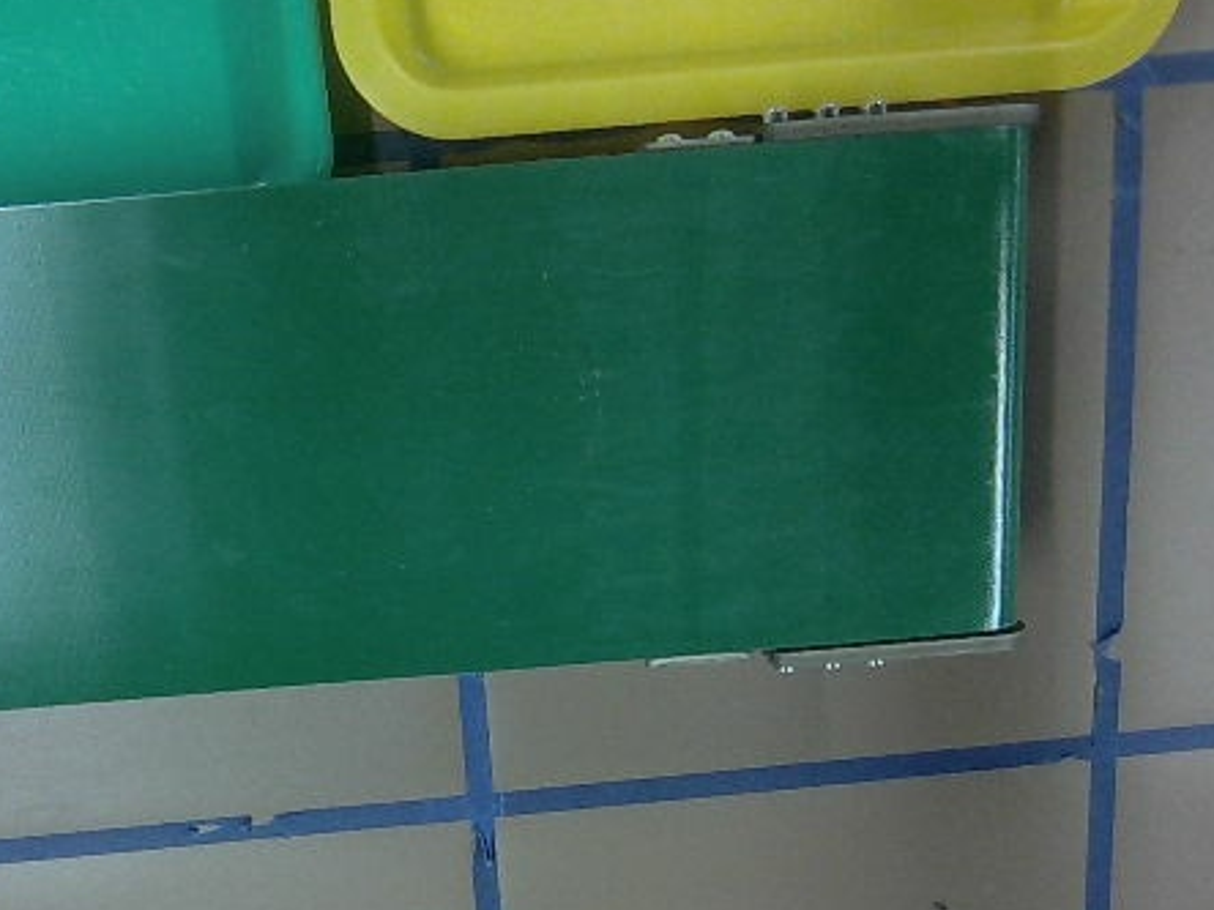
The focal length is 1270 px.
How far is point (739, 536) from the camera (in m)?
0.389
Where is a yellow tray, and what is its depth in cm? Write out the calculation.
Location: (452, 56)
Opposite edges: (343, 58), (1133, 58)
Apparent span = 1133 − 343 = 790 px
Physical span ≈ 24.5 cm
Depth = focal length × physical span ÷ apparent span = 1270 × 24.5 ÷ 790 = 39.4 cm
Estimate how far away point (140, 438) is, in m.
0.379
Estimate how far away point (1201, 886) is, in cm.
50.1
